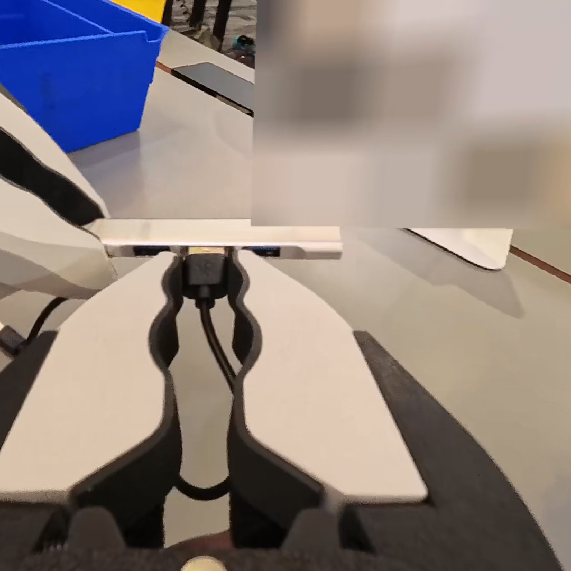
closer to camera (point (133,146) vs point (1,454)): point (1,454)
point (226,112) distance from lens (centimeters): 55
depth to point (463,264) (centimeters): 46
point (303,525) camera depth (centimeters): 6
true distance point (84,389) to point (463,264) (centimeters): 44
